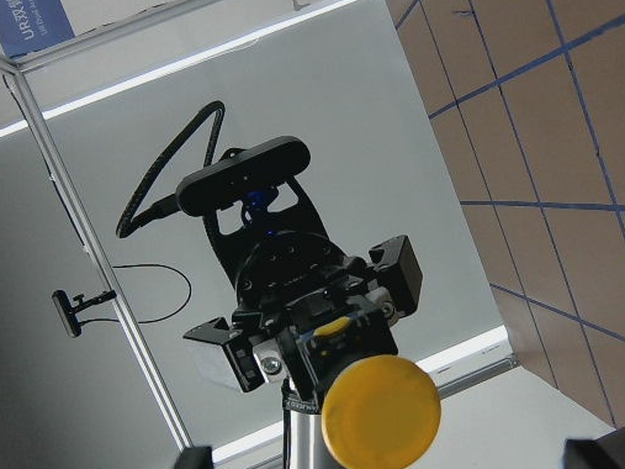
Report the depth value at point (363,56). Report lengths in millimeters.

2462 millimeters.

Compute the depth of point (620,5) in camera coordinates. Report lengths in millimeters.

646 millimeters.

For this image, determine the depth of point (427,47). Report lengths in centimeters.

130.4 centimeters.

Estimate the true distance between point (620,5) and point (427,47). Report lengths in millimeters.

684 millimeters.

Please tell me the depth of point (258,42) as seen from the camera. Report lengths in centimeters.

245.1 centimeters.

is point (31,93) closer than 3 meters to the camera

Yes.

